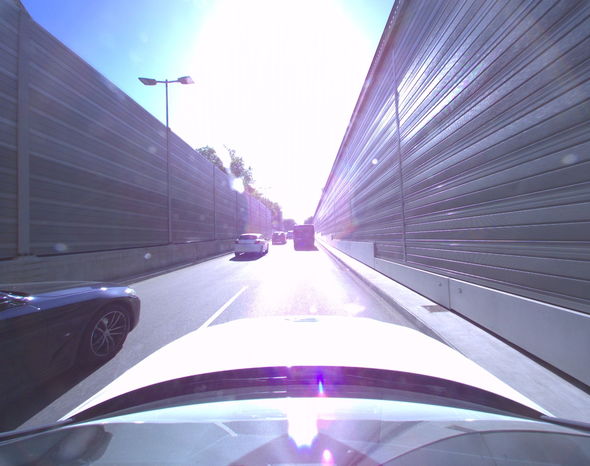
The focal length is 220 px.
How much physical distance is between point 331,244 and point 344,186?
27.3ft

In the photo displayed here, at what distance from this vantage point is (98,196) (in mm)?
6382

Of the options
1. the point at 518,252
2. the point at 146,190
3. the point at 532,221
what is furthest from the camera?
the point at 146,190

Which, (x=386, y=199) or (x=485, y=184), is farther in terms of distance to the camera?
(x=386, y=199)

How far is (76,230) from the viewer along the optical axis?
5.74m

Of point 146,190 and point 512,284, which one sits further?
point 146,190

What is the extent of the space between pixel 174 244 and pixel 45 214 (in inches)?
190

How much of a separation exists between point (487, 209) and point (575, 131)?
3.74 feet

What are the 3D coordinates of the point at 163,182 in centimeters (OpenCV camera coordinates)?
(-580, -207, 943)

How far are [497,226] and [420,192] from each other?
194 centimetres

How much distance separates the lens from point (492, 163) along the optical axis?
2810mm

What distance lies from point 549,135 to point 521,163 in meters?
0.34

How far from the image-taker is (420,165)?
4572 mm

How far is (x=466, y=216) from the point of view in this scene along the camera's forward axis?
3.30m

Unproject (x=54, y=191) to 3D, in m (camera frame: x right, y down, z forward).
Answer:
(-5.86, -0.94, 5.29)

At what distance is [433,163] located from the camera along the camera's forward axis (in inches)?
160

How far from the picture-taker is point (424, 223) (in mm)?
4431

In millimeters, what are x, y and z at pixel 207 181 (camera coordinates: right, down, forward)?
(-5725, -3098, 13751)

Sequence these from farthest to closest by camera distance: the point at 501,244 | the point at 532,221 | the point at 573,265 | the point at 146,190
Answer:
the point at 146,190 → the point at 501,244 → the point at 532,221 → the point at 573,265

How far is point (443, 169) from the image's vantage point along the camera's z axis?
3.79m

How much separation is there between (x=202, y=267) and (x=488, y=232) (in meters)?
9.56

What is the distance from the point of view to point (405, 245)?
5351mm

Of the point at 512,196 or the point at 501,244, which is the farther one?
the point at 501,244
